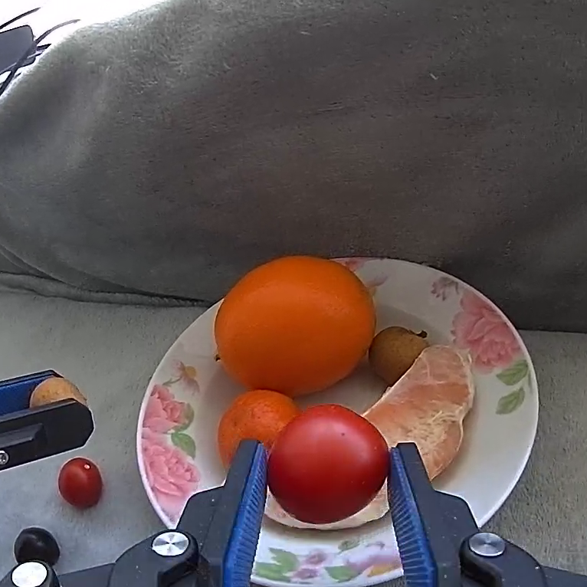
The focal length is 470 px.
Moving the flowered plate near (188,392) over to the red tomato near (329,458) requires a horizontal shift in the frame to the right.
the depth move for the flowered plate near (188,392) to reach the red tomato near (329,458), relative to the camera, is closer
